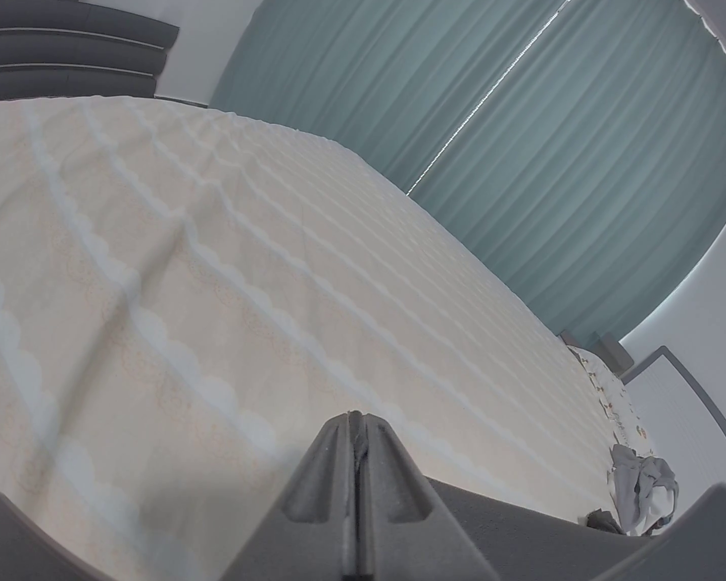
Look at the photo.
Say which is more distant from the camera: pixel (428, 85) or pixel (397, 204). pixel (428, 85)
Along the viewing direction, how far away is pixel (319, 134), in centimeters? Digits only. 148.9
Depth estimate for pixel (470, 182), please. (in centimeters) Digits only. 134.4
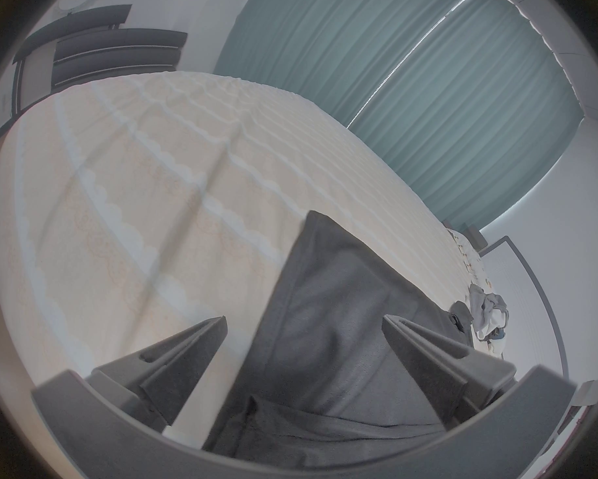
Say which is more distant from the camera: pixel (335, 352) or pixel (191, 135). pixel (191, 135)
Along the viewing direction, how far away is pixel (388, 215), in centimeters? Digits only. 38.1
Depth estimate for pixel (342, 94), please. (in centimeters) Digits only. 114.7
